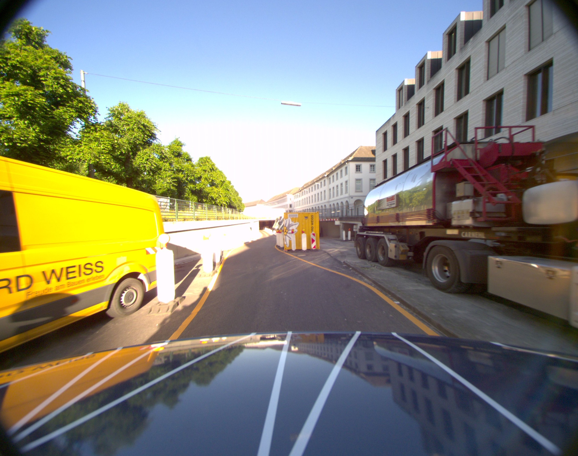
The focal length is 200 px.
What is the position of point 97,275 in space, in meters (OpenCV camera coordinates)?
(-3.11, 0.73, 3.27)

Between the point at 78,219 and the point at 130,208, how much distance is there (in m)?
1.04

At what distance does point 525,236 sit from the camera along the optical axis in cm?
337

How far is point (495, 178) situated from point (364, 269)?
4488 mm

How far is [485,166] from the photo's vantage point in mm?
4120

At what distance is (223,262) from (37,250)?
8353mm

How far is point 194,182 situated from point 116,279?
28.5 metres

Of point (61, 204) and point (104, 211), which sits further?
point (104, 211)

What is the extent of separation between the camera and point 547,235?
301cm

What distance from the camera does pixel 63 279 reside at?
2.81 metres

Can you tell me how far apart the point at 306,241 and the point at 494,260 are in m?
10.5

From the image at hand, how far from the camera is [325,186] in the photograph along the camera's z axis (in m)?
57.9

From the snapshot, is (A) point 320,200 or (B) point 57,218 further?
(A) point 320,200

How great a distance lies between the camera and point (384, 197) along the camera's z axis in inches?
302

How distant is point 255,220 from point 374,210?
109ft

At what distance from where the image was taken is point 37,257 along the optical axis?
2578 millimetres

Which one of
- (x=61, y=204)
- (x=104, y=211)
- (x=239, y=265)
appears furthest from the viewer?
(x=239, y=265)

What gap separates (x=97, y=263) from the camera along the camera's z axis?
3273 mm

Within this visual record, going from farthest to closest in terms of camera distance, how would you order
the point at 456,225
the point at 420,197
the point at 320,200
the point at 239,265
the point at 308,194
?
the point at 308,194 → the point at 320,200 → the point at 239,265 → the point at 420,197 → the point at 456,225

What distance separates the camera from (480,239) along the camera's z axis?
13.2ft

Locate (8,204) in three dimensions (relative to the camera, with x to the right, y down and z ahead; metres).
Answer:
(-3.30, -0.31, 2.38)

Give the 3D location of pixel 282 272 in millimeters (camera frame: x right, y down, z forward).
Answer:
(-303, 1613, 7781)

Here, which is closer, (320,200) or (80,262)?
(80,262)
